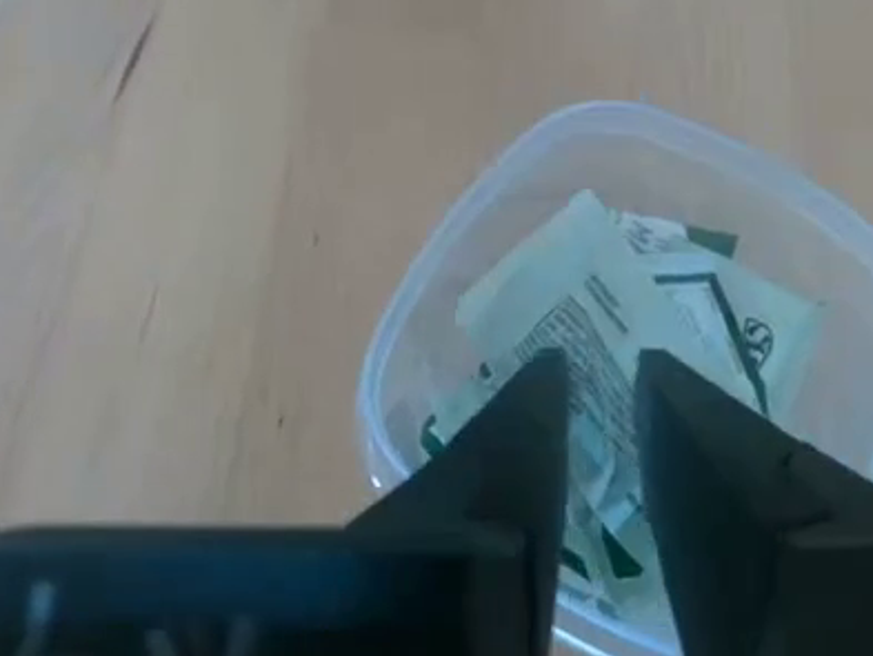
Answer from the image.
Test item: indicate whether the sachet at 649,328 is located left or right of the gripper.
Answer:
right
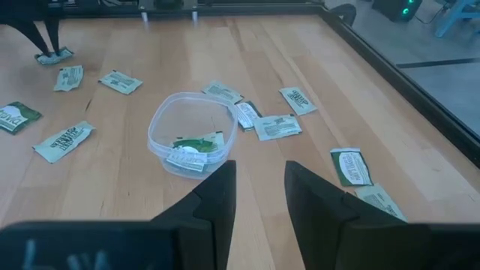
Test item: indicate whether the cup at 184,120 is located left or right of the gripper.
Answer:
left
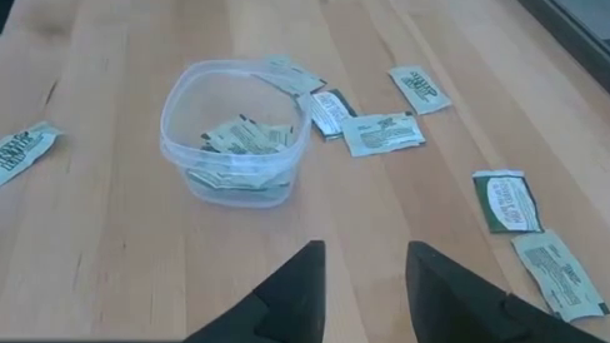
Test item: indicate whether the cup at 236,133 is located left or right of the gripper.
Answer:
left
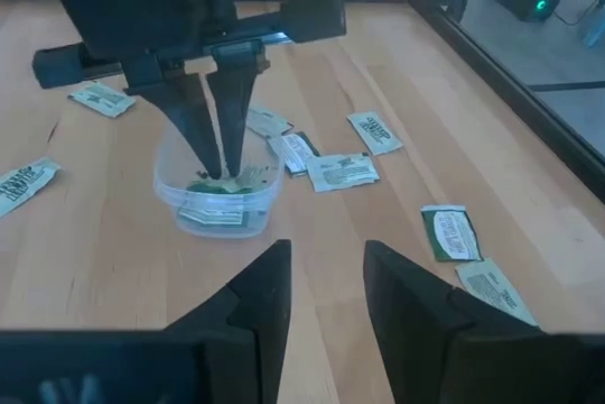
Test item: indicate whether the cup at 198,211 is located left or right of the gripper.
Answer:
left
